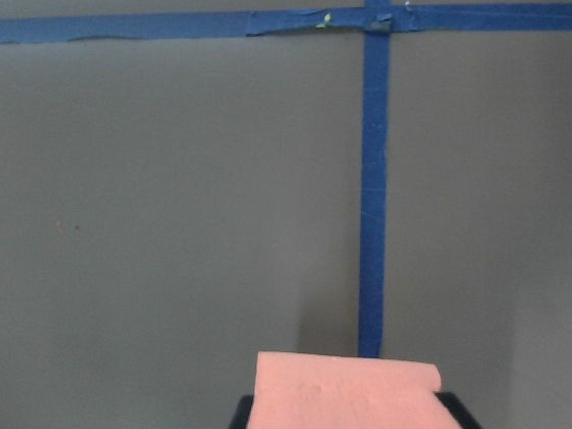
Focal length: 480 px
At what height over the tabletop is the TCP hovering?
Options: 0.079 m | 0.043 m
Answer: 0.043 m
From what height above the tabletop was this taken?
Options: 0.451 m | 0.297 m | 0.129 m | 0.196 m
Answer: 0.196 m
